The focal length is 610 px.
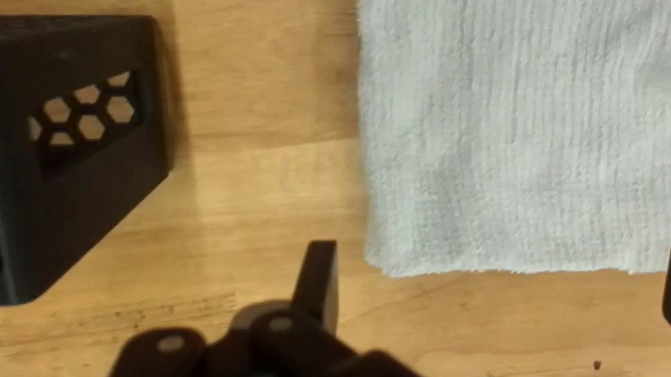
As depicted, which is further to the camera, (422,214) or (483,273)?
(483,273)

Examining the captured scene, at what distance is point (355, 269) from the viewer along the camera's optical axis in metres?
0.34

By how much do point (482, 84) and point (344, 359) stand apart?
0.21 meters

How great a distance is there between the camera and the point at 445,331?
347 millimetres

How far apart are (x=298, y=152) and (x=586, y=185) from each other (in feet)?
0.48

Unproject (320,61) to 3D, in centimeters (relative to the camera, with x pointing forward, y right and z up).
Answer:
(30.2, -0.7, 6.3)

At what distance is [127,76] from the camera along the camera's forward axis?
31.0 centimetres

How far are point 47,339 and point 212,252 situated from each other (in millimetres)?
112

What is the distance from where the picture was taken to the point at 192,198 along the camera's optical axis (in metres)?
0.33

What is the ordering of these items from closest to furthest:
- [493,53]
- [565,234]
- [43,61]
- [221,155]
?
[43,61] → [493,53] → [565,234] → [221,155]

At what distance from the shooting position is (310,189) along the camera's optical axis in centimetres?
32.4

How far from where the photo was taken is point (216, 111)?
1.030 ft

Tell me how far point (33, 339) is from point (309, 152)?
0.19m

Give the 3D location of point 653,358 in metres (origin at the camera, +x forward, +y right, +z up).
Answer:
(0.345, 0.185, -0.099)

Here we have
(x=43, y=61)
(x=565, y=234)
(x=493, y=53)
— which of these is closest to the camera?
(x=43, y=61)

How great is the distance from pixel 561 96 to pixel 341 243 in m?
0.14

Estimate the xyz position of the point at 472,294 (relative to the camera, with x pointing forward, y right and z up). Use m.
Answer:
(0.339, 0.077, -0.059)

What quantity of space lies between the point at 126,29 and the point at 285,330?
194 mm

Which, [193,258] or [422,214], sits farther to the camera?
[193,258]

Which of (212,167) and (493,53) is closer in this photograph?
(493,53)

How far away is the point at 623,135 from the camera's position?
0.28m

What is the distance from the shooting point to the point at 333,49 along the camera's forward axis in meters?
0.30

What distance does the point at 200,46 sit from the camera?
0.30 metres
